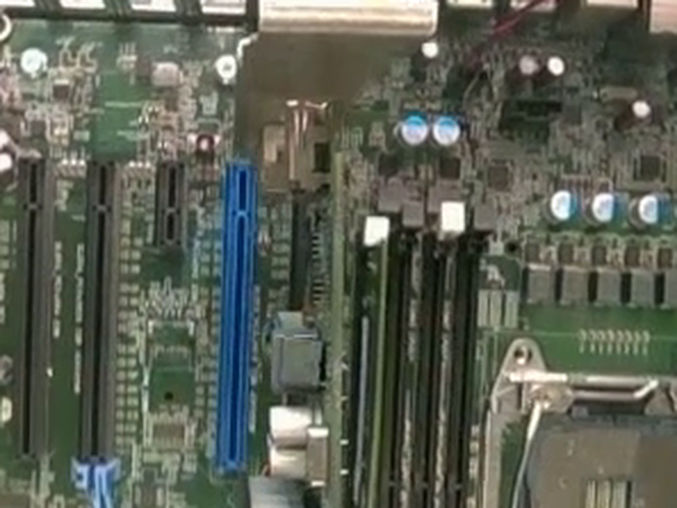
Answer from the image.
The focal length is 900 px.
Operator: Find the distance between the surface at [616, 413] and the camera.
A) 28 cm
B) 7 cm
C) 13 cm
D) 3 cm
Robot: A) 28 cm
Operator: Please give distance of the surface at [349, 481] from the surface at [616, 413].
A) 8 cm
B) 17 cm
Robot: A) 8 cm
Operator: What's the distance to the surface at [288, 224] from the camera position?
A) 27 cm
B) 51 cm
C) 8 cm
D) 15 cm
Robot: A) 27 cm
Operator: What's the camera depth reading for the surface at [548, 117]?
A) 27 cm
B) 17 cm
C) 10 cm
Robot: A) 27 cm
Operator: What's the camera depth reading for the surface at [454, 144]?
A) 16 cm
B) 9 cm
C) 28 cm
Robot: C) 28 cm
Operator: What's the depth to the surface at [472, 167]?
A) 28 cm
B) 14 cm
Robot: A) 28 cm
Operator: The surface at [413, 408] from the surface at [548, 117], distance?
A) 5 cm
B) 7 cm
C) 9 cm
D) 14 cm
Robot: C) 9 cm
